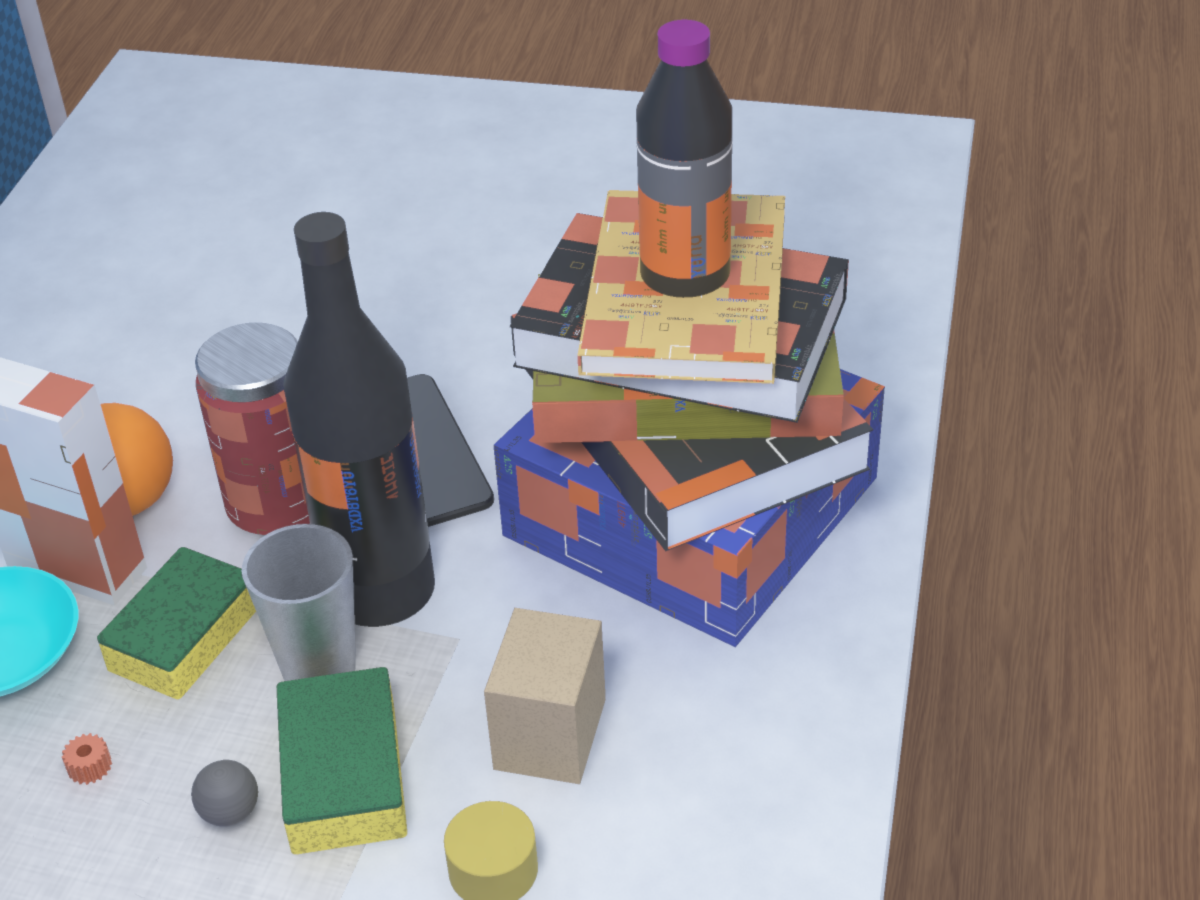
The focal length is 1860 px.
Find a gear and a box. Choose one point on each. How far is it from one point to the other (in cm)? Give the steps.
Gear: pixel (86, 758), depth ≈ 115.6 cm
Box: pixel (546, 695), depth ≈ 110.2 cm
Gap across the image ≈ 29.0 cm
Depth gap = 115.6 - 110.2 = 5.4 cm
Total distance = √(gap across the image² + depth gap²) = √(29.0² + 5.4²) = 29.5 cm
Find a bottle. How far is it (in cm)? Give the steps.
Location: (684, 168)
Edges: (684, 20), (684, 297)
Size in the image = 297 - 20 = 277 px
Physical size ≈ 17.5 cm
Depth = focal length × physical size / size in the image = 1860 × 17.5 / 277 = 117.5 cm
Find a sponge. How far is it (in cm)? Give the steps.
Location: (339, 761)
Edges: (280, 767), (398, 754)
Size in the image = √((398 - 280)² + (767 - 754)²) = 119 px
Physical size ≈ 7.1 cm
Depth = focal length × physical size / size in the image = 1860 × 7.1 / 119 = 111.0 cm
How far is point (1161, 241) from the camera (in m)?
2.549
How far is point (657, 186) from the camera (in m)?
1.115
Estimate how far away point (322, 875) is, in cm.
110.5
